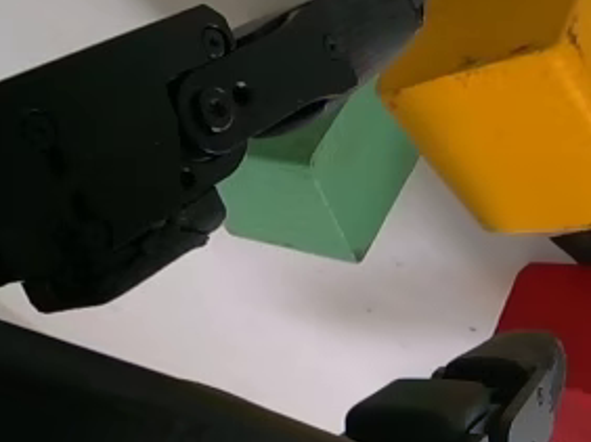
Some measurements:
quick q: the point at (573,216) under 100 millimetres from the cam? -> no
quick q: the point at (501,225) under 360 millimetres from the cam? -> yes
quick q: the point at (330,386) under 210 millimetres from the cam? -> no
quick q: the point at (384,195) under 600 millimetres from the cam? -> yes
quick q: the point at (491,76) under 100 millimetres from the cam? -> no
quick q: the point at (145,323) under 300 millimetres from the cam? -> no
